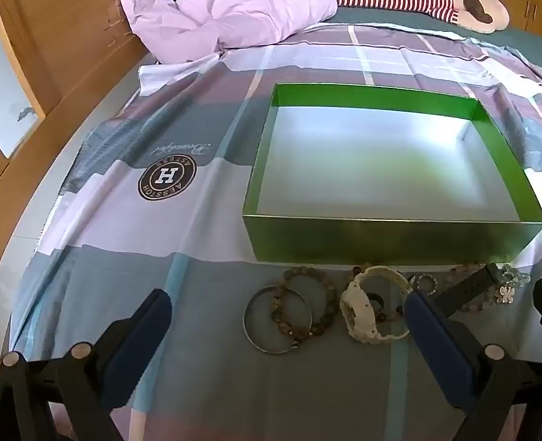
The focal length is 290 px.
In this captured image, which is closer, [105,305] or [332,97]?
[105,305]

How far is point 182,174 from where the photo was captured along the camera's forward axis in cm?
34.9

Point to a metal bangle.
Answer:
(278,327)

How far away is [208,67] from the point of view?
481 mm

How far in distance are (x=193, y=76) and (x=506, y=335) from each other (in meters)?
0.581

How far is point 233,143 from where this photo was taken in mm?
366

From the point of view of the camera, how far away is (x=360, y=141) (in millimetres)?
350

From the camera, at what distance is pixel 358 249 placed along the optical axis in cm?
23.0

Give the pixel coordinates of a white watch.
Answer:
[374, 308]

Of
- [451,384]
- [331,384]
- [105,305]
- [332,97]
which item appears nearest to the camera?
[451,384]

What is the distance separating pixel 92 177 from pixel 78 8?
35.9 centimetres

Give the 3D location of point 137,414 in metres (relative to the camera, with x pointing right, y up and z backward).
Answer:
(-0.117, -0.167, -0.187)

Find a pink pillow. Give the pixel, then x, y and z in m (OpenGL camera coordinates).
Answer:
(236, 0), at (-0.089, 0.503, -0.521)

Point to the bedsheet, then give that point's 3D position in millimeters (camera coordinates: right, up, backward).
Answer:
(203, 390), at (-57, -138, -202)

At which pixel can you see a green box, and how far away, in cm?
(390,240), 21.3 cm

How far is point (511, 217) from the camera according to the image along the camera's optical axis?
0.226 metres

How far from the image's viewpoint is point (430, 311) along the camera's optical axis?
85mm

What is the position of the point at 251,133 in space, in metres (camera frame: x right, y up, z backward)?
(-0.028, 0.119, -0.381)

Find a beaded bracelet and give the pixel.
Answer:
(311, 303)

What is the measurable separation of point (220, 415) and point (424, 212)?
0.274m

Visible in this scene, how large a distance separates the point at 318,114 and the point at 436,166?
0.544ft

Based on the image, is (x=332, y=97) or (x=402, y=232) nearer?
(x=402, y=232)

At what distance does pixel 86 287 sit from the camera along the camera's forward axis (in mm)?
264
